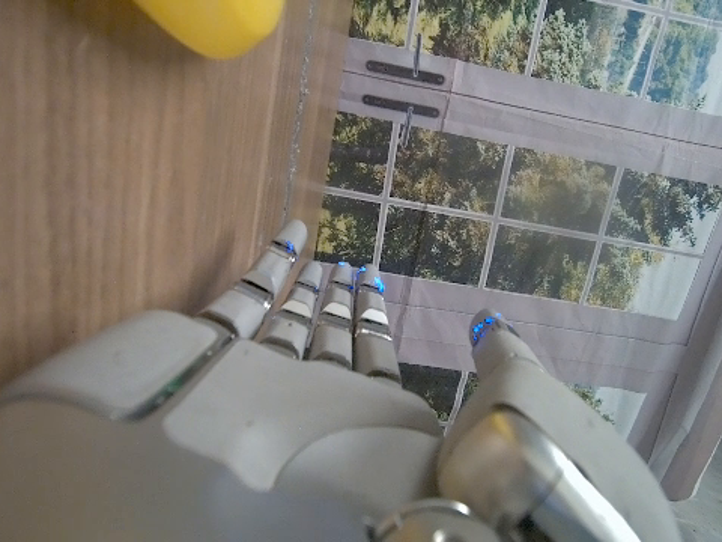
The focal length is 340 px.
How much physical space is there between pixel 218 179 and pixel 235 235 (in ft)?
0.140

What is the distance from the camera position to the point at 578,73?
1.775 feet

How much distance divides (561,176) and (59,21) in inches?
25.78

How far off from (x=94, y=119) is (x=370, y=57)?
1.761 ft

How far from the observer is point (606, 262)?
23.58 inches

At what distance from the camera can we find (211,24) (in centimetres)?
9.9

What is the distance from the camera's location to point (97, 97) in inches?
3.69

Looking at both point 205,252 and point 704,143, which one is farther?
point 704,143

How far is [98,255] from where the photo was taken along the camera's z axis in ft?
0.338

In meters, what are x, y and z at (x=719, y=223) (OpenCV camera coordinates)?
(0.655, -0.080, 0.576)

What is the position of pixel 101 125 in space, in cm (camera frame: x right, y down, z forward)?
(-7.0, -3.6, 9.7)

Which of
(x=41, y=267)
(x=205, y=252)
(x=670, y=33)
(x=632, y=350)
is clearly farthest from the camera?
(x=632, y=350)

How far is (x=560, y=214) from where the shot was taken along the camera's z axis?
58.5cm

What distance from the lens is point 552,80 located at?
545mm

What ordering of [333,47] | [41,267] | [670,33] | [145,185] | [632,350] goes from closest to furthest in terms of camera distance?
[41,267], [145,185], [333,47], [670,33], [632,350]

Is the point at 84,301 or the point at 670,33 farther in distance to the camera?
the point at 670,33

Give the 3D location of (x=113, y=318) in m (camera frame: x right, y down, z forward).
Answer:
(-0.080, 0.014, 0.114)

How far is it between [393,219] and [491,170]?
185 mm

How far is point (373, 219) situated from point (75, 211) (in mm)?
513

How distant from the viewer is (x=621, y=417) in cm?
66.1

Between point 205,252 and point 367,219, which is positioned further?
point 367,219

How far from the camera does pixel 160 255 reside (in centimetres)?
13.4

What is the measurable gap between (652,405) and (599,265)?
0.318 metres
